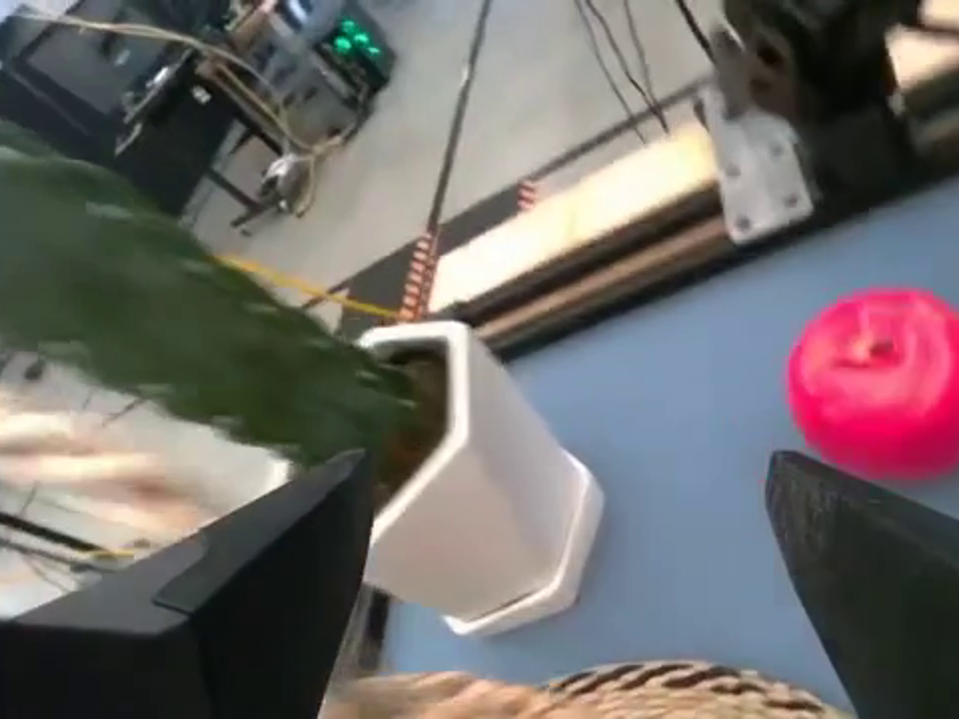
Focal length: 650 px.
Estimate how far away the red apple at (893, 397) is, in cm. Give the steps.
Physical span ≈ 7.6 cm
Edges: (893, 288), (893, 478)
Span in pixels = 478 − 288 = 190 px
Distance from the camera = focal length × physical span / span in pixels = 650 × 7.6 / 190 = 26.0 cm
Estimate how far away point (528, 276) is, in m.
0.508
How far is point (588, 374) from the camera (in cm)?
44.2
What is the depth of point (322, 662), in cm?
7.7
